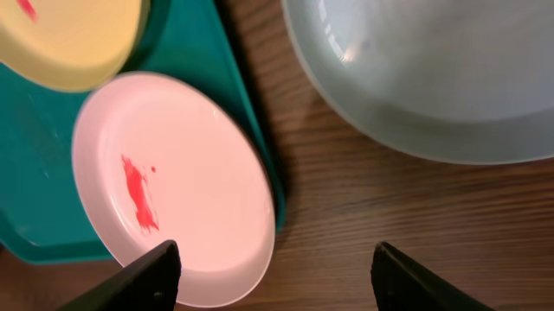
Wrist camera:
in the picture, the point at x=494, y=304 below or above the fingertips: Below.
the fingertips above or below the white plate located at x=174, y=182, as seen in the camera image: Below.
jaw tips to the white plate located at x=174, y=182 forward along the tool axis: 127 millimeters.
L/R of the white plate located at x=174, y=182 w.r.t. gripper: Left.
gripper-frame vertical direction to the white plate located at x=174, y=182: Down.
